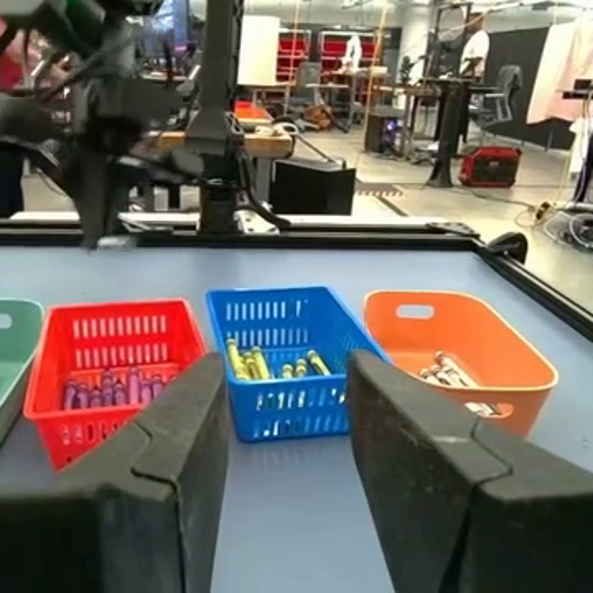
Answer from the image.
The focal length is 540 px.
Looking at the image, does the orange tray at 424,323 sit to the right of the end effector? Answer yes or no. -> yes
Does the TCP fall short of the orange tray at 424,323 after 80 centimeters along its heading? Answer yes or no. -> no
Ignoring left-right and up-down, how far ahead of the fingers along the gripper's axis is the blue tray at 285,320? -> 34.6 centimeters
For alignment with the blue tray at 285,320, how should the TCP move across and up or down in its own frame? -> right 3.4 centimeters, down 13.2 centimeters
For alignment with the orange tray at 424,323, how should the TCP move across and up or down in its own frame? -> right 15.6 centimeters, down 13.2 centimeters
